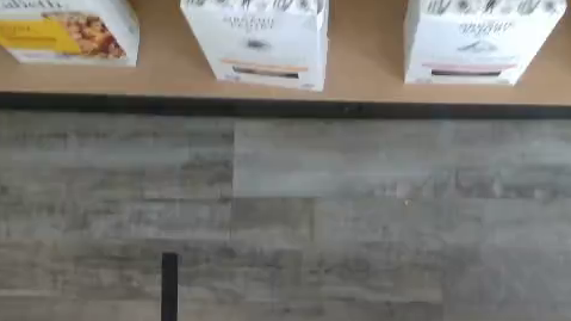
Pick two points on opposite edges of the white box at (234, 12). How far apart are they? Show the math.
Physical size ≈ 12.8 cm
Edge pixels: (181, 8), (327, 20)
Size in the image = √((327 - 181)² + (20 - 8)²) = 146 px
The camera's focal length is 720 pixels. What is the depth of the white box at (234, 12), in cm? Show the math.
Depth = focal length · physical size / size in the image = 720 · 12.8 / 146 = 63.1 cm
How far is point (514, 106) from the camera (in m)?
0.794
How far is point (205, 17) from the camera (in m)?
0.637
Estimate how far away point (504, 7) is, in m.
0.607
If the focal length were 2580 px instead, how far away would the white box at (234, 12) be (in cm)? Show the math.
Depth = focal length · physical size / size in the image = 2580 · 12.8 / 146 = 226.2 cm
